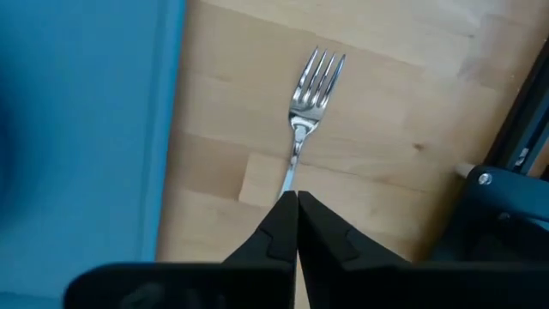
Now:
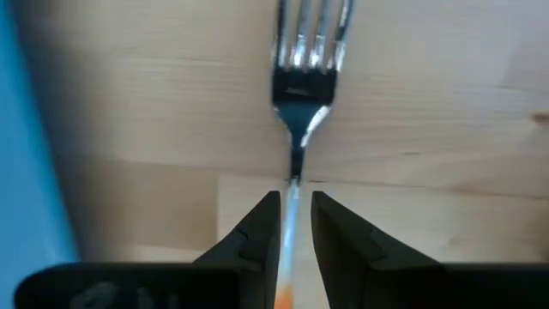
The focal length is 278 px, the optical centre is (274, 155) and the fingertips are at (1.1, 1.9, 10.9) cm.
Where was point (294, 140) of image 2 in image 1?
[296, 139]
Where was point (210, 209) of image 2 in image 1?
[240, 172]
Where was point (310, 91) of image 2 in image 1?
[309, 115]
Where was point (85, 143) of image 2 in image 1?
[178, 123]
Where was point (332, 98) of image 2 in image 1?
[319, 120]
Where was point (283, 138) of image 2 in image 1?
[290, 136]
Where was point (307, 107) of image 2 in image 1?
[306, 123]
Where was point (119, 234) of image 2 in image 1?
[179, 181]
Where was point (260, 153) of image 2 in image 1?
[275, 142]
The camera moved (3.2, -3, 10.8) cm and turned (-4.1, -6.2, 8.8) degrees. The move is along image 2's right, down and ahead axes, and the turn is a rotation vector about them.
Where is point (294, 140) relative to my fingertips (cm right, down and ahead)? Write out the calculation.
In image 1: (296, 139)
Lens distortion: small
With the camera's turn undone = (296, 139) rotated by (4.1, 6.2, -8.8) degrees = (322, 113)
Parallax in x = 322 − 294 = 28 px
Pixels from centre = 322 − 274 = 48 px
Depth = (focal length × move right − pixels from centre × move ahead) / parallax = (278 × 3.2 − 48 × 10.8) / 28 = (889.6 − 518.4) / 28 = 371.2 / 28 = 13.3 cm
Right of the camera = (x − centre x) × depth / focal length = (294 − 274) × 13.3 / 278 = 1.0 cm
Down from the camera = (y − centre y) × depth / focal length = (140 − 155) × 13.3 / 278 = -0.7 cm
Offset = (right, down, depth) − fingertips = (1.0, -0.7, 13.3) − (1.1, 1.9, 10.9) = (-0.1, -2.6, 2.4) cm
Between the fingers? no
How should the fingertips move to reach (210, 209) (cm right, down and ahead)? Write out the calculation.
In image 1: (240, 172)
Lens distortion: small
With the camera's turn undone = (240, 172) rotated by (4.1, 6.2, -8.8) degrees = (272, 155)
Parallax in x = 272 − 210 = 62 px
Pixels from centre = 272 − 274 = -2 px
Depth = (focal length × move right − pixels from centre × move ahead) / parallax = (278 × 3.2 − (-2) × 10.8) / 62 = (889.6 − (-21.6)) / 62 = 911.2 / 62 = 14.7 cm
Right of the camera = (x − centre x) × depth / focal length = (210 − 274) × 14.7 / 278 = -3.4 cm
Down from the camera = (y − centre y) × depth / focal length = (209 − 155) × 14.7 / 278 = 2.9 cm
Offset = (right, down, depth) − fingertips = (-3.4, 2.9, 14.7) − (1.1, 1.9, 10.9) = (-4.5, 1.0, 3.8) cm
Between the fingers? no
